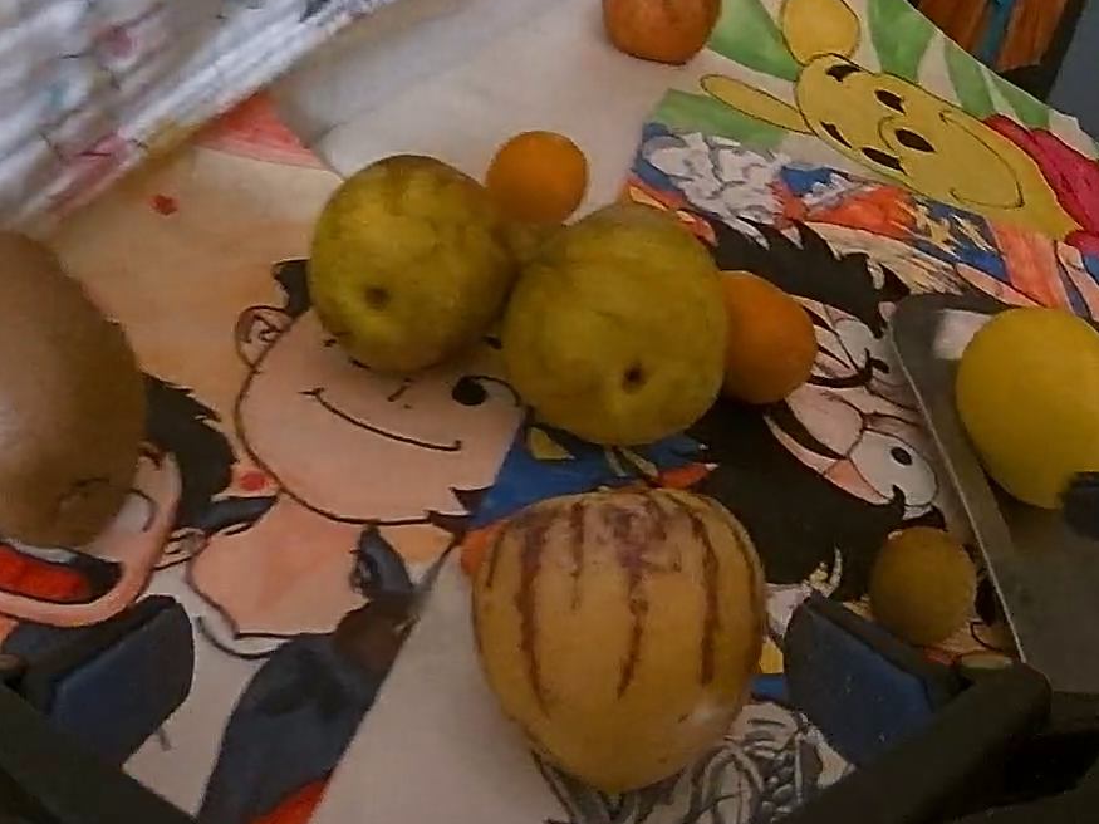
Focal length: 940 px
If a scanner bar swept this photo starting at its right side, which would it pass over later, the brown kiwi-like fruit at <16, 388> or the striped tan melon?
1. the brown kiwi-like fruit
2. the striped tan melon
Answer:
1
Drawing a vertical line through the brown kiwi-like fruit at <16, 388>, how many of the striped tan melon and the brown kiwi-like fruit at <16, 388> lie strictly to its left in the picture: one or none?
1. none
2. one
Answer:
1
